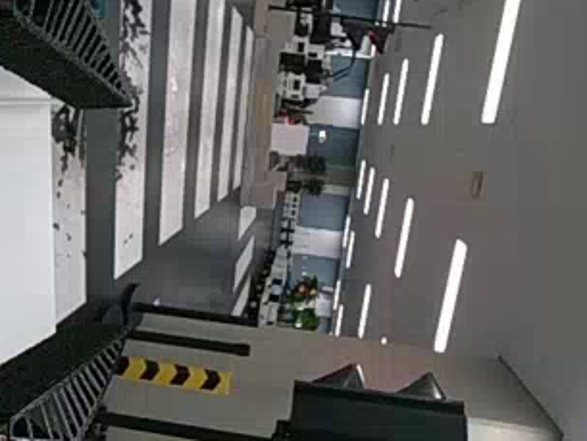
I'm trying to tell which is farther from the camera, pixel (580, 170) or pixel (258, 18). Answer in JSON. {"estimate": "pixel (258, 18)"}
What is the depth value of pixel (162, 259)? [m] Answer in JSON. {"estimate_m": 3.39}
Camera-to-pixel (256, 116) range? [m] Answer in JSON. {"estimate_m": 6.85}
